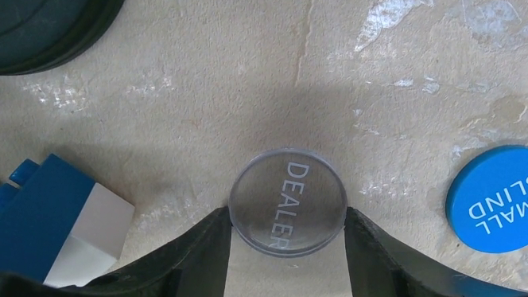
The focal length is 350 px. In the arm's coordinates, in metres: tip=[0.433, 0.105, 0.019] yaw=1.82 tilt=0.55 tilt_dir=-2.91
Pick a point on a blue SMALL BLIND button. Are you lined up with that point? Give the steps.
Blue SMALL BLIND button: at (506, 199)
Where the gripper would land: (286, 229)
Error right in the image ~ 0.094 m
Error up in the image ~ 0.015 m
Image right, in the arm's axes = (cos(yaw), sin(yaw)) = (cos(1.82), sin(1.82)) = (-0.247, 0.969)
Image up, in the arm's axes = (-sin(yaw), cos(yaw)) = (-0.969, -0.247)
Move = error right * image right + error up * image up = 0.094 * (-0.247, 0.969) + 0.015 * (-0.969, -0.247) = (-0.038, 0.087) m
New position = tip + move = (0.433, 0.105) + (-0.038, 0.087) = (0.395, 0.192) m
Distance to move = sqrt((-0.038)**2 + 0.087**2) = 0.095 m
Lined up (within 0.02 m)? 0.095 >= 0.02, so no
